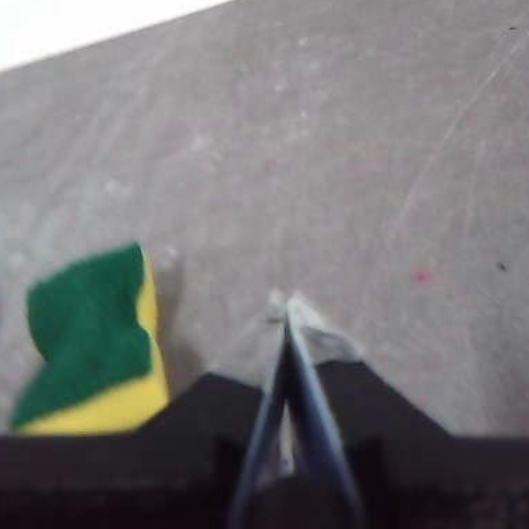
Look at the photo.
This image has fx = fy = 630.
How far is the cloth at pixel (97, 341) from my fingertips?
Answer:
18.9 cm
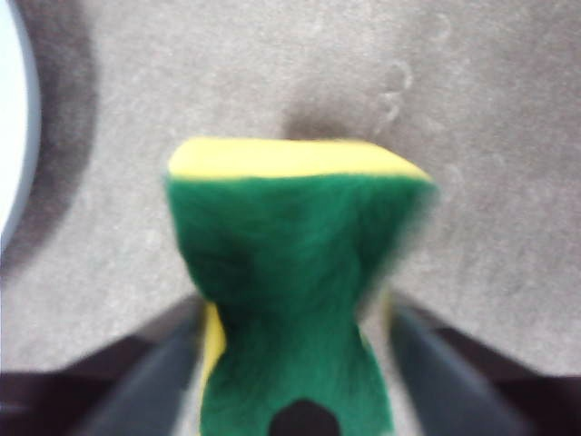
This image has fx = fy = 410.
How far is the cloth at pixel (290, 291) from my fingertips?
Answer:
0.7 cm
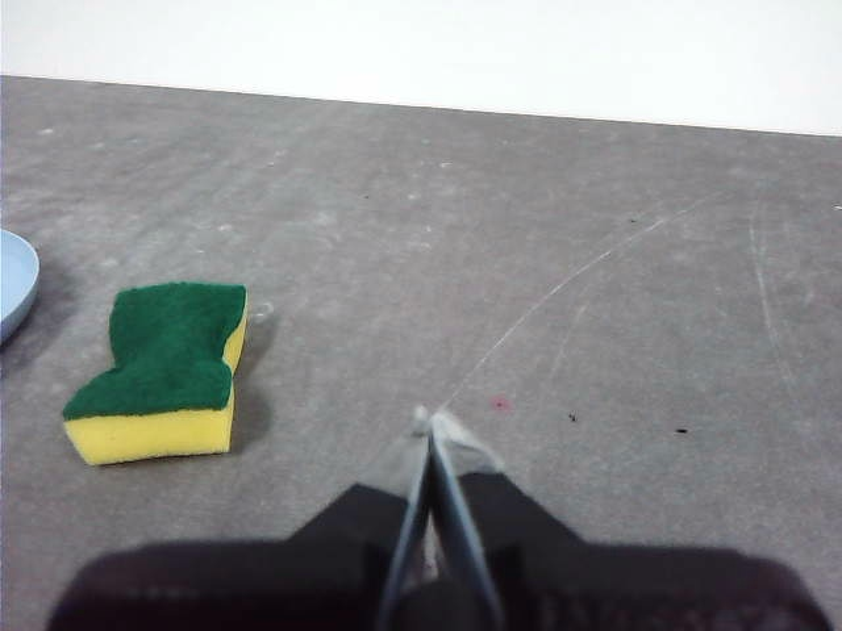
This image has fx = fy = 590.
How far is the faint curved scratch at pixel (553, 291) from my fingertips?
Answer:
28.0 cm
